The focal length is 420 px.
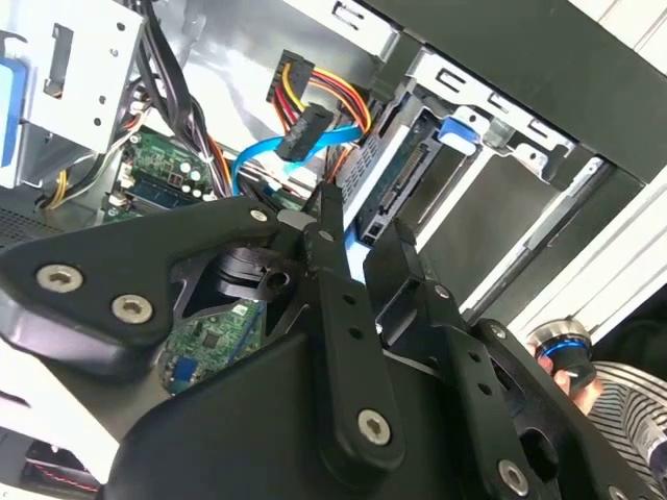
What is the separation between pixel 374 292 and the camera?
0.138 meters

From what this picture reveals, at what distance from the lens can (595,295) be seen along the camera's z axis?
0.443 metres

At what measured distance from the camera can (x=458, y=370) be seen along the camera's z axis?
0.283 feet

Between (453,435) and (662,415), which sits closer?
(453,435)

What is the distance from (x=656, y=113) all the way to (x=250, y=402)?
0.193m

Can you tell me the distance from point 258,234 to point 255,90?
0.251 metres

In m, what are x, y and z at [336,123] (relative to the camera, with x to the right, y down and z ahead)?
(0.003, -0.094, 0.312)

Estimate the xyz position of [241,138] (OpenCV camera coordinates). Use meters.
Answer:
(-0.074, -0.091, 0.341)

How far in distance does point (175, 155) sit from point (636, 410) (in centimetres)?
81.8

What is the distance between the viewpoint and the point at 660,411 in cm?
65.2

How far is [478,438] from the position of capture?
70 millimetres

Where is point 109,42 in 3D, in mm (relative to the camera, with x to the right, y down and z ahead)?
(-85, -79, 156)

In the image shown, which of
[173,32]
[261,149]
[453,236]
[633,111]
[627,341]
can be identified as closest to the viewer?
[633,111]

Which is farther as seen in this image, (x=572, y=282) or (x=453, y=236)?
(x=572, y=282)

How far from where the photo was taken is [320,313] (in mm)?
83

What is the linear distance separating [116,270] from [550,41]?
0.538 ft

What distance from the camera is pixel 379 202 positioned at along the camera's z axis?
0.212 metres

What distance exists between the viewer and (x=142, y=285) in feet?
0.233

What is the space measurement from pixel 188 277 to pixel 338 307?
3.3cm

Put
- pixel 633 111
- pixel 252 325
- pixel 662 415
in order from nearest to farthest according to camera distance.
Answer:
1. pixel 633 111
2. pixel 252 325
3. pixel 662 415

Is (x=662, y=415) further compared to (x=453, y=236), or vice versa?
(x=662, y=415)

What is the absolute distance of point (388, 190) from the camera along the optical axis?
20.9cm

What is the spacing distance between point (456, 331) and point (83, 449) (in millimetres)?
79
